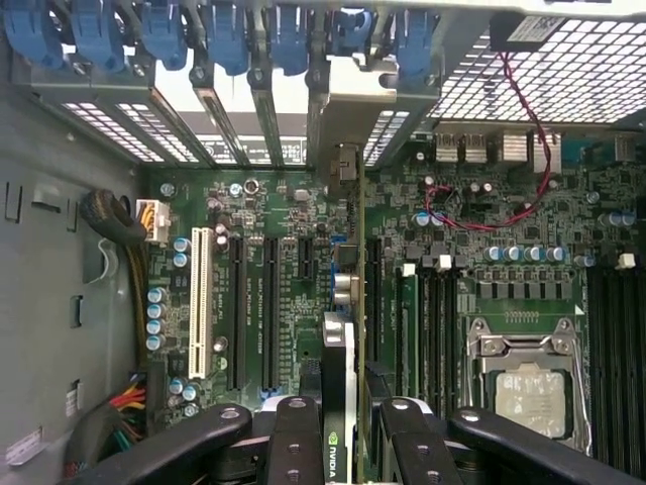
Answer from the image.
**Question:** Verify: the spot at (299, 156) has smaller depth from the camera than the spot at (491, 458). Yes or no?
**Answer:** No

**Question:** How far does the camera sit from the spot at (504, 252)?
**Answer:** ~24.9 centimetres

**Question:** From the camera's point of view, is the CPU socket at (530, 388) or the spot at (529, 441) farther away?
**Answer:** The CPU socket at (530, 388)

